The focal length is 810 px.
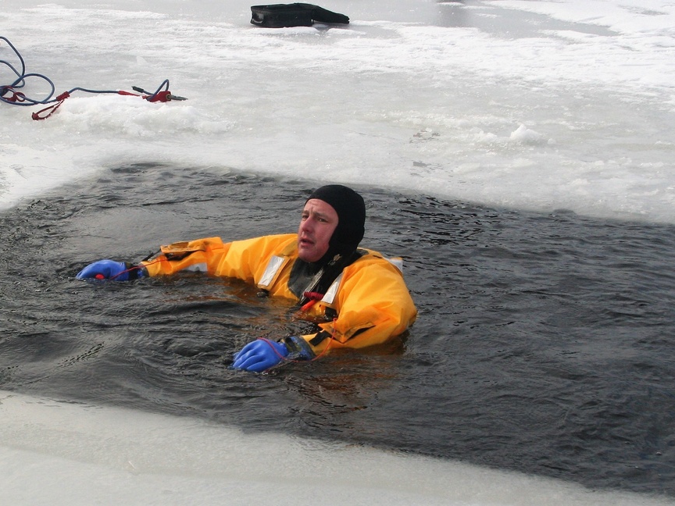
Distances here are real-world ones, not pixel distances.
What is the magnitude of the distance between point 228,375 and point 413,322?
1.07 m

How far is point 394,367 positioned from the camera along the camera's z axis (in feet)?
11.9

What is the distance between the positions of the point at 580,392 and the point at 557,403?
15 centimetres

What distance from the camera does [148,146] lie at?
7028mm

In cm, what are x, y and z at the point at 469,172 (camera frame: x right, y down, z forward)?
(106, -64, 646)

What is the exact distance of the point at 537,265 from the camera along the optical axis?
16.0 ft

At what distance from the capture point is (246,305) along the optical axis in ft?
13.9

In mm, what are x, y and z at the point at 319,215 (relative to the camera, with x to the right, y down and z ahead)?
(-93, -187, 4094)

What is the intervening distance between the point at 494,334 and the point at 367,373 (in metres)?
0.80

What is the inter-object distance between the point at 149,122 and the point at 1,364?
14.6 ft

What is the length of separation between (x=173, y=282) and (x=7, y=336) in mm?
1024

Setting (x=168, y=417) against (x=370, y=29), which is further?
(x=370, y=29)

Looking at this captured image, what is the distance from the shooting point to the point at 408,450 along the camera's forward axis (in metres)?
2.92

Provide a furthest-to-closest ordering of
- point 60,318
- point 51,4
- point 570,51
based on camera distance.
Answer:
point 51,4 → point 570,51 → point 60,318

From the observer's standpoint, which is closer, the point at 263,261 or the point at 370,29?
the point at 263,261

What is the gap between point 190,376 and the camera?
339cm

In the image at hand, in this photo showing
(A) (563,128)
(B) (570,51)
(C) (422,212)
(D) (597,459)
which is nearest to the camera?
(D) (597,459)

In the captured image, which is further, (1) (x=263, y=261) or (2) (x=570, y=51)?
(2) (x=570, y=51)

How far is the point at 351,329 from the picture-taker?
144 inches

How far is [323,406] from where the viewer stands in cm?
320

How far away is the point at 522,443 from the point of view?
3.03 meters

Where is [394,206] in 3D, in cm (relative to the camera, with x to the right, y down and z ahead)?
(41, -33, 583)

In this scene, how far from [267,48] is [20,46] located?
10.2 feet
